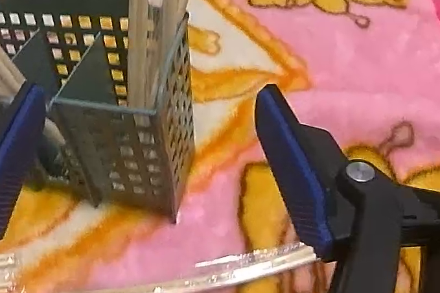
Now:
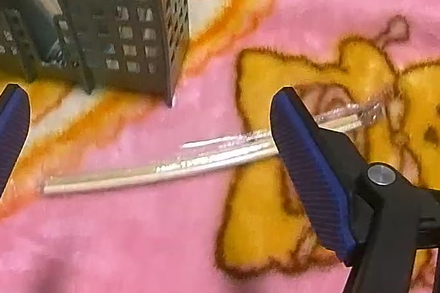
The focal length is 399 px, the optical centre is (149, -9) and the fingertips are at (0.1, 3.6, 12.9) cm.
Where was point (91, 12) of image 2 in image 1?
[96, 145]
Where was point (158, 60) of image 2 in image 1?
[162, 187]
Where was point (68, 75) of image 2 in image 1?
[75, 189]
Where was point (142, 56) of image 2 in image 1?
[147, 183]
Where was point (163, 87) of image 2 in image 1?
[168, 206]
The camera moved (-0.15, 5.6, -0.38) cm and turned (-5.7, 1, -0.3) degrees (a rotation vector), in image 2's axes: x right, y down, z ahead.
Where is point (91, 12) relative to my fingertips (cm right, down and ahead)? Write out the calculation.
In image 1: (96, 145)
Lens distortion: too large to triangulate
Estimated depth ~ 22.9 cm
Right of the camera = (x - centre x) * depth / focal length = (91 - 149) * 22.9 / 399 = -3.3 cm
Down from the camera = (y - centre y) * depth / focal length = (12 - (-9)) * 22.9 / 399 = 1.2 cm
From the fingertips = (right, down, depth) - fingertips = (-3.3, 1.2, 22.9) - (0.1, 3.6, 12.9) = (-3.4, -2.4, 10.0) cm
Is that point where the fingertips would close? no
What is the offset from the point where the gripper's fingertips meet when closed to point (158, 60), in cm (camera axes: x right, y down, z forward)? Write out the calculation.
In image 1: (162, 187)
Lens distortion: too large to triangulate
Estimated depth ~ 23.8 cm
Right of the camera = (x - centre x) * depth / focal length = (158 - 149) * 23.8 / 399 = 0.5 cm
Down from the camera = (y - centre y) * depth / focal length = (60 - (-9)) * 23.8 / 399 = 4.1 cm
From the fingertips = (right, down, depth) - fingertips = (0.5, 4.1, 23.8) - (0.1, 3.6, 12.9) = (0.4, 0.5, 10.9) cm
Is that point where the fingertips would close? no
